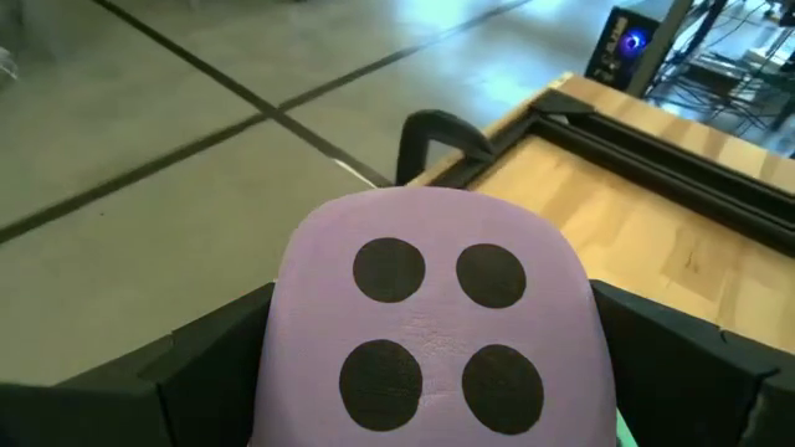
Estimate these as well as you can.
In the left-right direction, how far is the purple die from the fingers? 0.3 centimetres to the left.
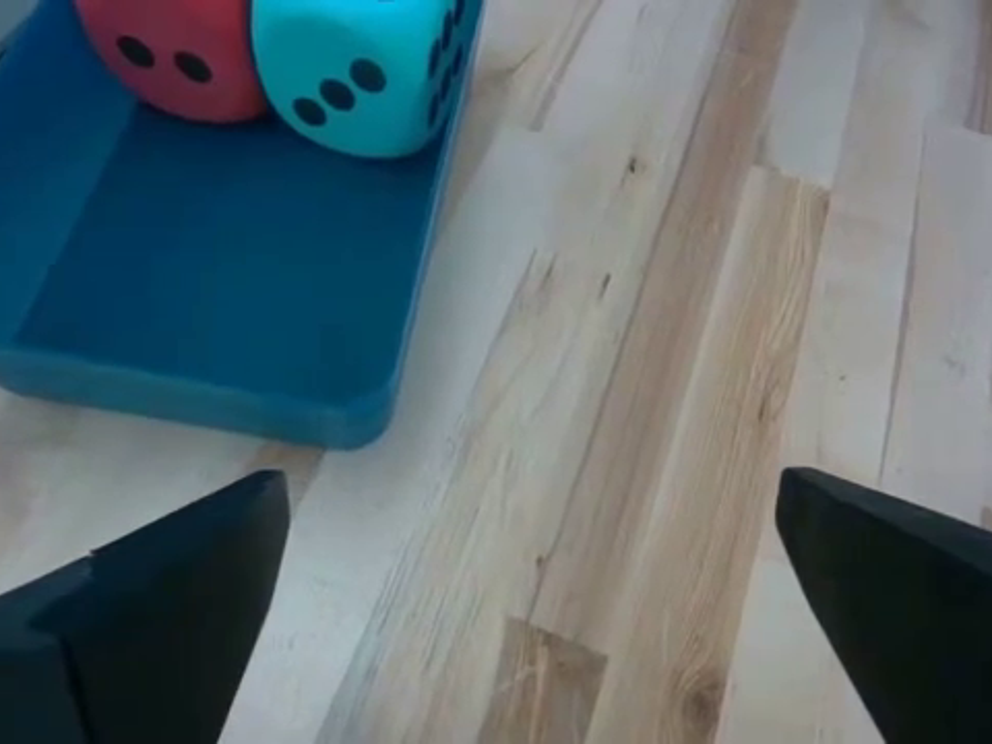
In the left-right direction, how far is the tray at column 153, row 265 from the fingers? 16.1 centimetres to the left.
